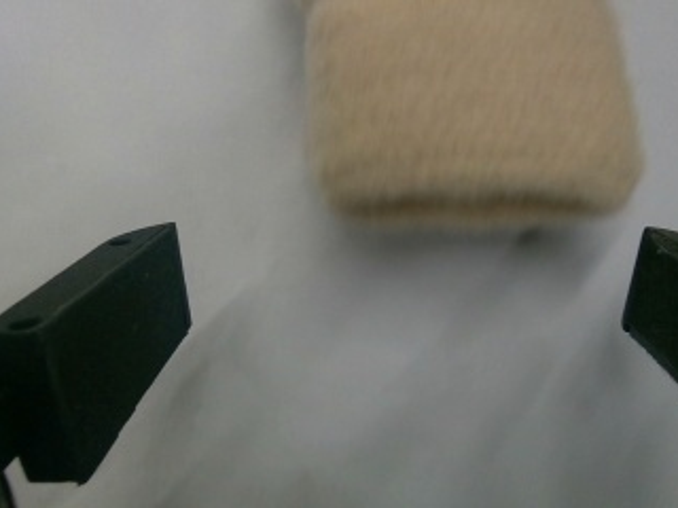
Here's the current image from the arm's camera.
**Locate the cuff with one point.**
(473, 111)

